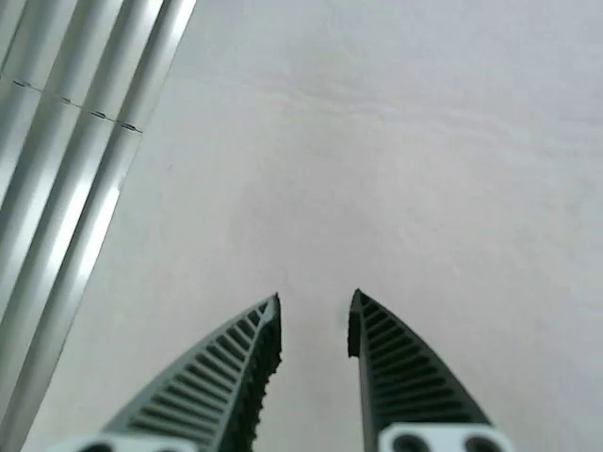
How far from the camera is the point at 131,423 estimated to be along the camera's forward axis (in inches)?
3.17

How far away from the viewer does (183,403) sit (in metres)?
0.085

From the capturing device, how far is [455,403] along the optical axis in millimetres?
83

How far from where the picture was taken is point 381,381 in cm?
9.2

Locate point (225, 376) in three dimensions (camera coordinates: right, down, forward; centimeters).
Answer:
(-1.4, 3.3, 9.2)

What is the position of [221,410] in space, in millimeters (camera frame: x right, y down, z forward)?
(-14, 37, 84)

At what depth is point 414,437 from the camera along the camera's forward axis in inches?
2.88

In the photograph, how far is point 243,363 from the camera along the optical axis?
0.315 feet

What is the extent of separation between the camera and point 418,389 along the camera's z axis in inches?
3.45

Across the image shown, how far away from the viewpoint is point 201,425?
0.264 feet

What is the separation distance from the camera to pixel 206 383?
0.296 feet
